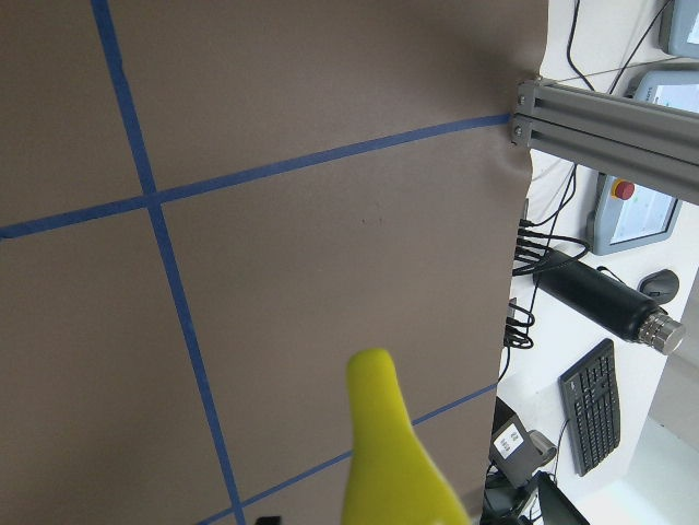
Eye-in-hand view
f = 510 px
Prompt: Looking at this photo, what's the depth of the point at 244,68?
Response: 0.387m

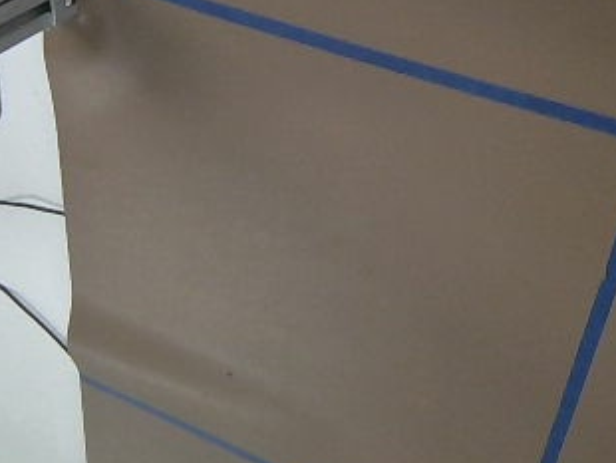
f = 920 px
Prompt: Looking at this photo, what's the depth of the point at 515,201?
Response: 0.529m

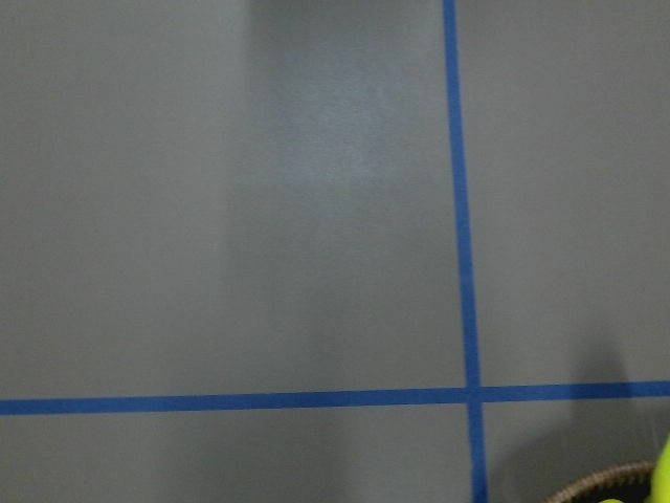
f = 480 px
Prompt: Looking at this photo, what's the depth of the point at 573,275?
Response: 0.342m

